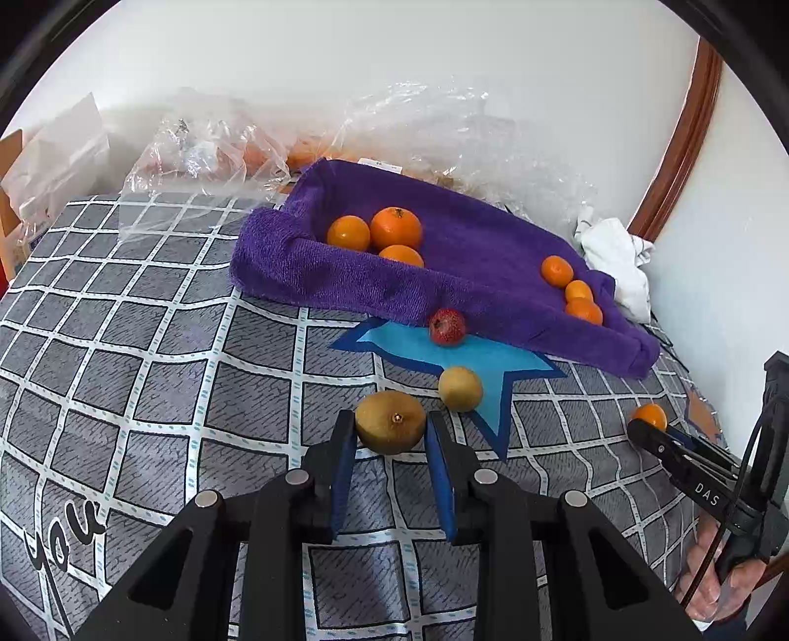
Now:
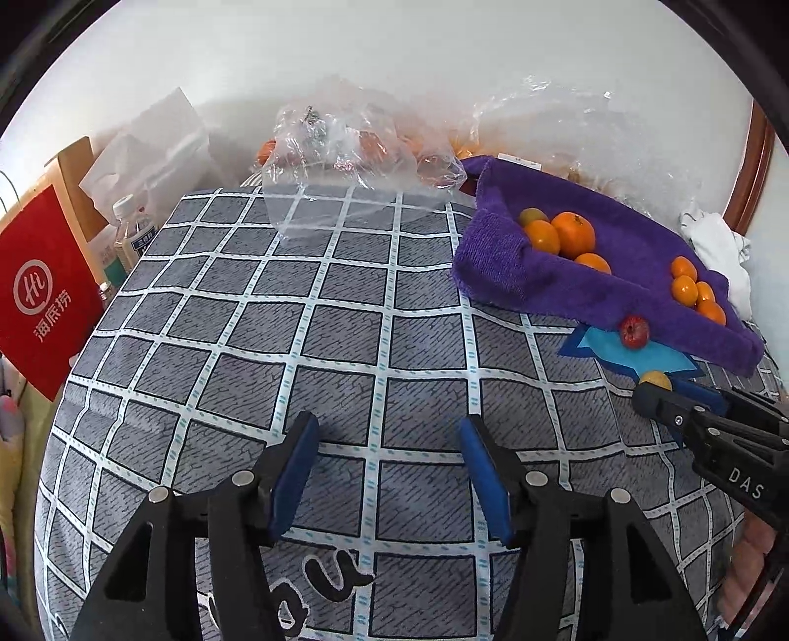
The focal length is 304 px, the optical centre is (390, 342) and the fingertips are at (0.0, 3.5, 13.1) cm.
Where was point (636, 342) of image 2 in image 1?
[444, 337]
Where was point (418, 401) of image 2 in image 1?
[167, 382]
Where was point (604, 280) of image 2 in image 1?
[393, 269]
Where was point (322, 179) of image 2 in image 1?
[172, 186]
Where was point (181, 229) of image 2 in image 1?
[59, 233]
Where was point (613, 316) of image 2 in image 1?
[416, 309]
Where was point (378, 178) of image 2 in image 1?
[221, 184]
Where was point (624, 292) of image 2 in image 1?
[425, 282]
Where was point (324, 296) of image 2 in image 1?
[131, 293]
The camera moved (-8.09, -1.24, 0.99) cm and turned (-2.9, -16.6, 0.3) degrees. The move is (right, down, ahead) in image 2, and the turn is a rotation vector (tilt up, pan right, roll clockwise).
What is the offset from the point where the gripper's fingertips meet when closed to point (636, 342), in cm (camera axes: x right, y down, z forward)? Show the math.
Match in image 1: (444, 337)
Lens distortion: too large to triangulate
Estimated depth ≈ 15.3 cm
Right of the camera ≈ 16.4 cm
Down from the camera ≈ 0.0 cm
Offset = (right, down, depth) − fingertips = (16.4, 0.0, 15.3) − (0.0, 3.5, 13.1) = (16.4, -3.5, 2.2) cm
Between the fingers? no
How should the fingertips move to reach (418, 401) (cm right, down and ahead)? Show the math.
Match in image 1: (167, 382)
Lens distortion: too large to triangulate
Estimated depth ≈ 13.0 cm
Right of the camera = (x − centre x) × depth / focal length = (418 − 390) × 13.0 / 304 = 1.2 cm
Down from the camera = (y − centre y) × depth / focal length = (401 − 342) × 13.0 / 304 = 2.5 cm
Offset = (right, down, depth) − fingertips = (1.2, 2.5, 13.0) − (0.0, 3.5, 13.1) = (1.2, -1.0, -0.1) cm
Between the fingers? yes
